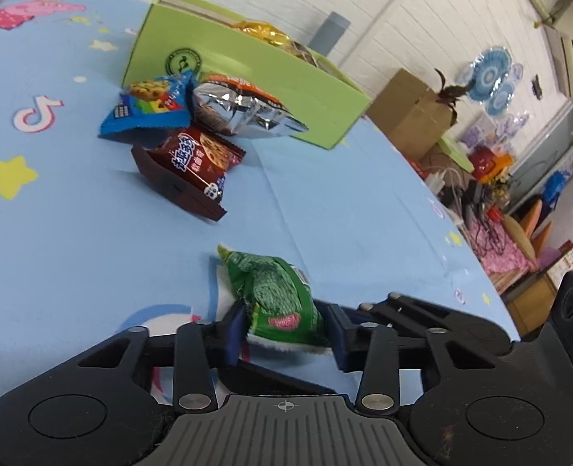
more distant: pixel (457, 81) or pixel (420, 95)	Pixel (457, 81)
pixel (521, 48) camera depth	0.95 m
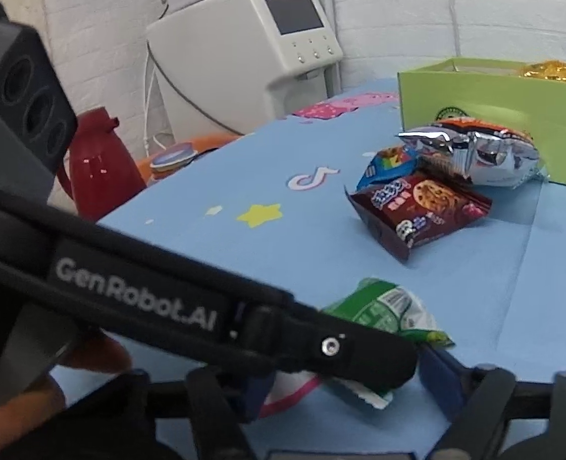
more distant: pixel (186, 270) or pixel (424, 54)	Pixel (424, 54)
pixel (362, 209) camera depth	0.24 m
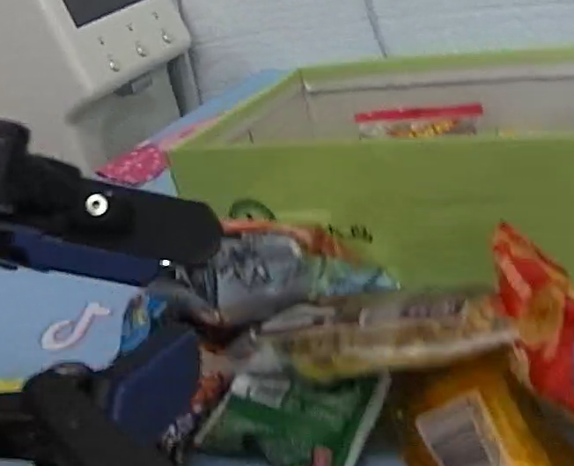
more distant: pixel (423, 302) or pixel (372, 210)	Pixel (372, 210)
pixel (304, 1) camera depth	0.84 m
